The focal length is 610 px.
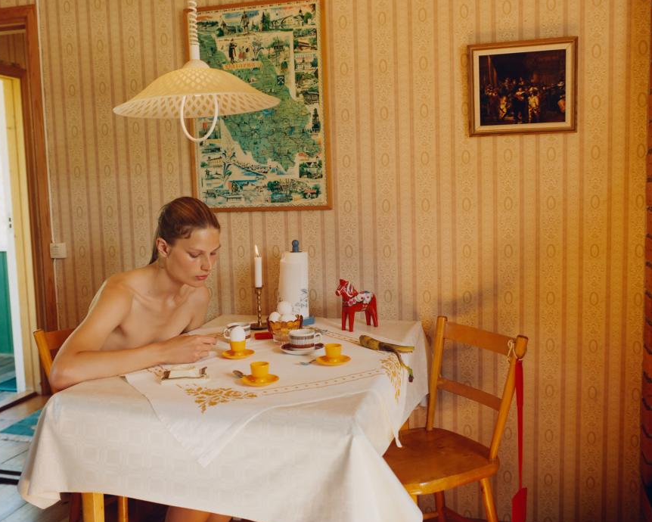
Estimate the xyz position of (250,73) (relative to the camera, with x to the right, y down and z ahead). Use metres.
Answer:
(-0.32, -0.80, 2.55)

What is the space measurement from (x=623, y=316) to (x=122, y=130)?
88.9 inches

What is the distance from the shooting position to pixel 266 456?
55.1 inches

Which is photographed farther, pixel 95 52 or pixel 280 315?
pixel 95 52

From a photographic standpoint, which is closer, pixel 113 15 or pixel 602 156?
pixel 602 156

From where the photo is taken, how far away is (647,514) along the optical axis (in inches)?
85.0

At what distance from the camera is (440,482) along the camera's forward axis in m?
1.83

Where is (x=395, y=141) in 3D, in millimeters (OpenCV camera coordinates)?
(284, -488, 2459)

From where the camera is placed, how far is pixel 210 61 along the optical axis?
2592mm

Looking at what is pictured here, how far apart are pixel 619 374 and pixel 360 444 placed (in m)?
1.44

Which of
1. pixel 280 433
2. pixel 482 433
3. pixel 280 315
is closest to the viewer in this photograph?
pixel 280 433

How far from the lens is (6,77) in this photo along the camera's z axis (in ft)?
12.8

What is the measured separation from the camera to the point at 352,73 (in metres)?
2.48

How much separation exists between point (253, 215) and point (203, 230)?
66 cm

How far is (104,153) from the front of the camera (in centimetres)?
279

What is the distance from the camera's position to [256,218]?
2651mm

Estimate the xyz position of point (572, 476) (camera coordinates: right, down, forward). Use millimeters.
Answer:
(970, 848, 2415)

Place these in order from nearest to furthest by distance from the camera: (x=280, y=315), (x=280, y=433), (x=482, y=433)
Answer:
(x=280, y=433)
(x=280, y=315)
(x=482, y=433)

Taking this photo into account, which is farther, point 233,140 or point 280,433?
point 233,140

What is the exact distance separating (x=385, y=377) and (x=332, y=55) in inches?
55.9

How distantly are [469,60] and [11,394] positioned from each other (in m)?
3.66

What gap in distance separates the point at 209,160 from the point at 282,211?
1.30 feet

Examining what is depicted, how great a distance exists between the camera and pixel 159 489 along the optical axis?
1467 millimetres
